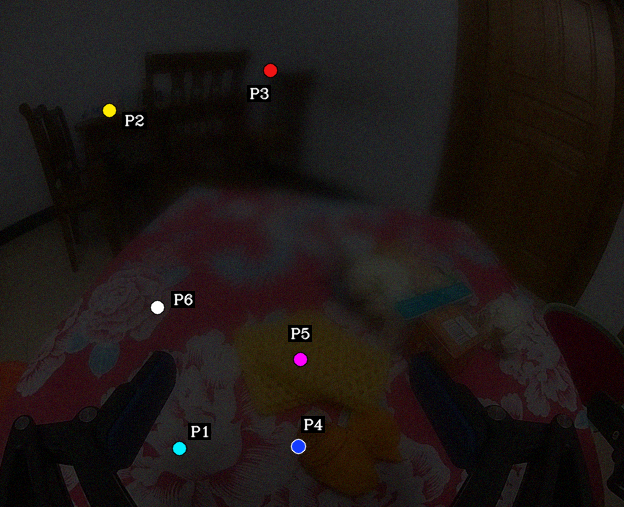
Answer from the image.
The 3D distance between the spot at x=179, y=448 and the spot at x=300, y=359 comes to 11 centimeters.
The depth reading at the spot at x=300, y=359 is 18 centimeters.
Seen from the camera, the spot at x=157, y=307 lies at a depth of 24 centimeters.
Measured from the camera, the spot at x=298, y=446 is 14 centimeters away.
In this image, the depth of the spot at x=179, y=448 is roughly 13 centimeters.
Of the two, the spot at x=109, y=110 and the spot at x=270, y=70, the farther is the spot at x=270, y=70.
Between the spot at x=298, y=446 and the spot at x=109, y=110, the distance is 190 centimeters.
